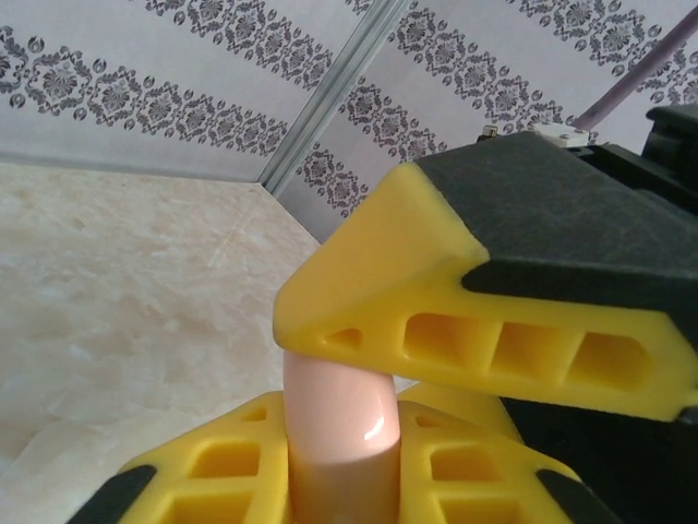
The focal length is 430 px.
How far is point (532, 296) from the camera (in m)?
0.056
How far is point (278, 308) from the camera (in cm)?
7.9
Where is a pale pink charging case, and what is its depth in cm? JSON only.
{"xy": [338, 406], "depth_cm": 6.9}
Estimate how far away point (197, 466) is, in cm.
6.7
